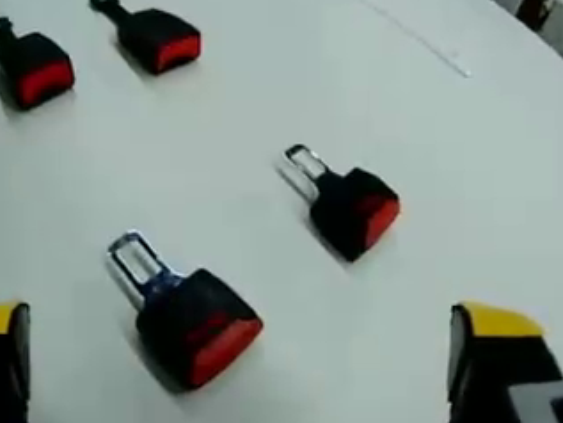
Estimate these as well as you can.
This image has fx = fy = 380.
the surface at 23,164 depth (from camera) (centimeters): 20.3
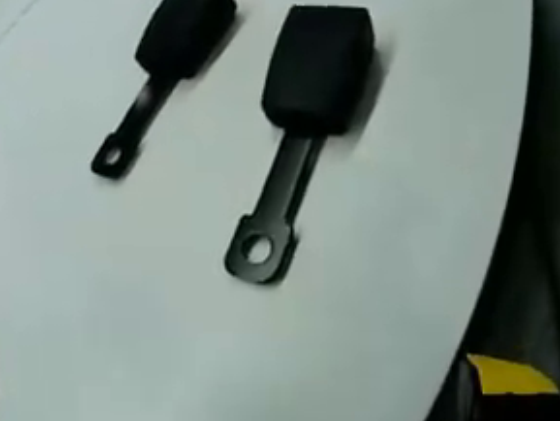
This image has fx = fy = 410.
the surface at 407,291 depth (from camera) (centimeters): 16.8
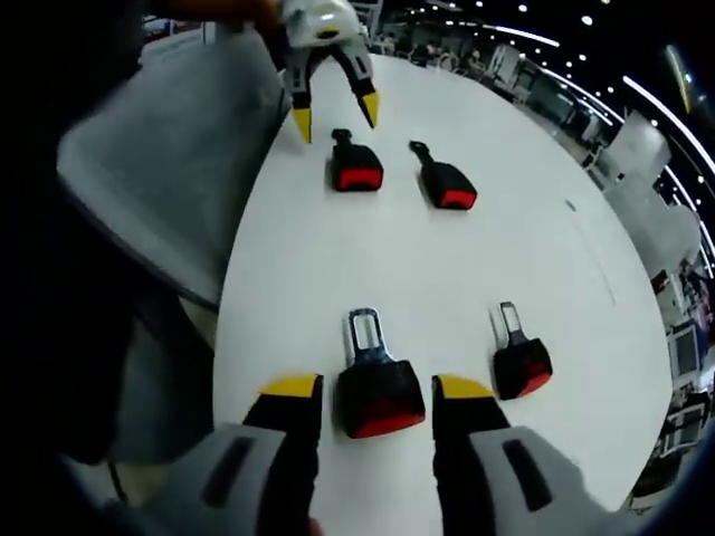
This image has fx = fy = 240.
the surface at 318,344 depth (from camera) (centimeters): 16.0
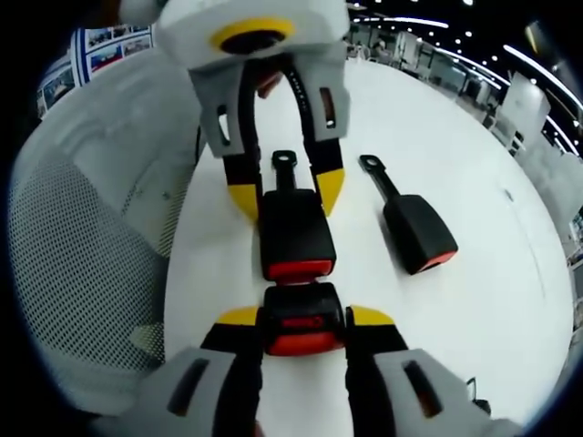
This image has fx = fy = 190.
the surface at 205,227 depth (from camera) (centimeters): 16.3
